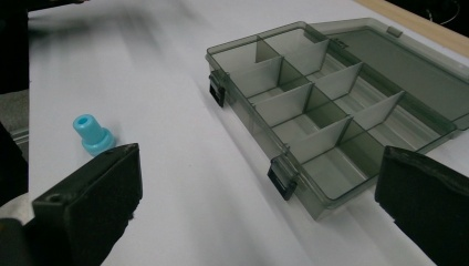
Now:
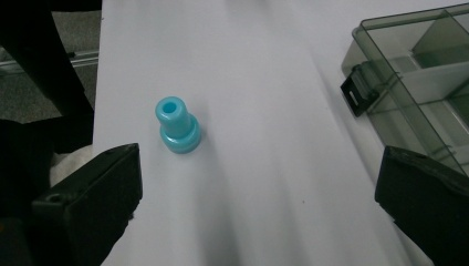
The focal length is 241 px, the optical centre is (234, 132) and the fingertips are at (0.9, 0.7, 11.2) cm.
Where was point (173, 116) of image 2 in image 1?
[85, 125]
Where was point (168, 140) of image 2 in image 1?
[89, 147]
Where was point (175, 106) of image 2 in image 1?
[87, 119]
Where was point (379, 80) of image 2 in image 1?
[220, 78]
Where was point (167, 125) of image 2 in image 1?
[84, 135]
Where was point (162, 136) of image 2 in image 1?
[84, 147]
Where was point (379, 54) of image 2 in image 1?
[218, 66]
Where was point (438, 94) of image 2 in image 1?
[260, 85]
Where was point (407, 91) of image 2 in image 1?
[232, 81]
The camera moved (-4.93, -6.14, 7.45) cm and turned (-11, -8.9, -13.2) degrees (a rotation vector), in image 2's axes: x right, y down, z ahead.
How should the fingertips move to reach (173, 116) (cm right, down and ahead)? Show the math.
Same point in image 1: (85, 125)
Lens distortion: small
Corrected for the turn = (85, 125) rotated by (11, 8.9, 13.2) degrees = (138, 52)
Disparity in y = 52 − 116 = -64 px
Pixels from centre = 52 − 132 = -80 px
Depth = (focal length × move down − pixels from centre × move ahead) ÷ disparity = (241 × (-6.14) − (-80) × 7.45) ÷ (-64) = (-1479.74 − (-596)) ÷ (-64) = -883.74 ÷ (-64) = 13.8 cm
Right of the camera = (x − centre x) × depth ÷ focal length = (173 − 234) × 13.8 ÷ 241 = -3.5 cm
Down from the camera = (y − centre y) × depth ÷ focal length = (116 − 132) × 13.8 ÷ 241 = -0.9 cm
From the fingertips = (right, down, depth) − fingertips = (-3.5, -0.9, 13.8) − (0.9, 0.7, 11.2) = (-4.4, -1.6, 2.6) cm
If I closed now, would that point be between the fingertips? no
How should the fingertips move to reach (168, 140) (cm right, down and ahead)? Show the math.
Same point in image 1: (89, 147)
Lens distortion: small
Corrected for the turn = (89, 147) rotated by (11, 8.9, 13.2) degrees = (139, 74)
Disparity in y = 74 − 140 = -66 px
Pixels from centre = 74 − 132 = -58 px
Depth = (focal length × move down − pixels from centre × move ahead) ÷ disparity = (241 × (-6.14) − (-58) × 7.45) ÷ (-66) = (-1479.74 − (-432.1)) ÷ (-66) = -1047.64 ÷ (-66) = 15.9 cm
Right of the camera = (x − centre x) × depth ÷ focal length = (168 − 234) × 15.9 ÷ 241 = -4.4 cm
Down from the camera = (y − centre y) × depth ÷ focal length = (140 − 132) × 15.9 ÷ 241 = 0.5 cm
From the fingertips = (right, down, depth) − fingertips = (-4.4, 0.5, 15.9) − (0.9, 0.7, 11.2) = (-5.3, -0.2, 4.7) cm
If I closed now, would that point be between the fingertips? no
